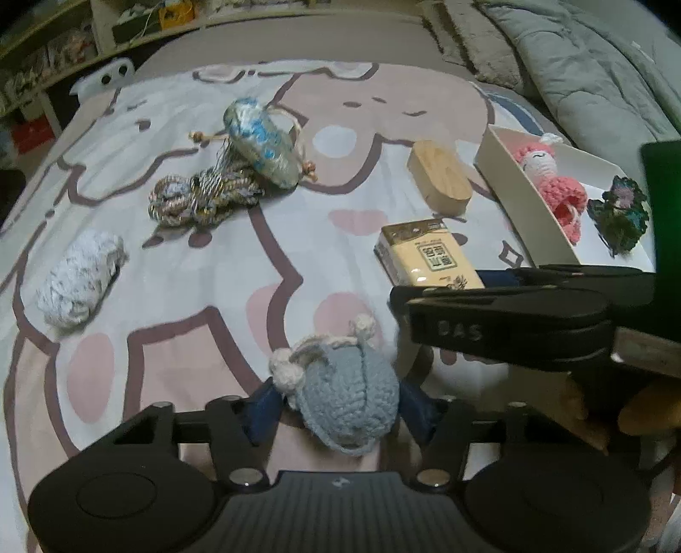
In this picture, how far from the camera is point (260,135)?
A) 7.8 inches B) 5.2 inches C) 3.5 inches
A
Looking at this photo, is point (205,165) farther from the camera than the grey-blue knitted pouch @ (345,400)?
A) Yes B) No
A
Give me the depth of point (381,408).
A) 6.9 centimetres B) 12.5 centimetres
B
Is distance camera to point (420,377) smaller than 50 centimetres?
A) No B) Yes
B
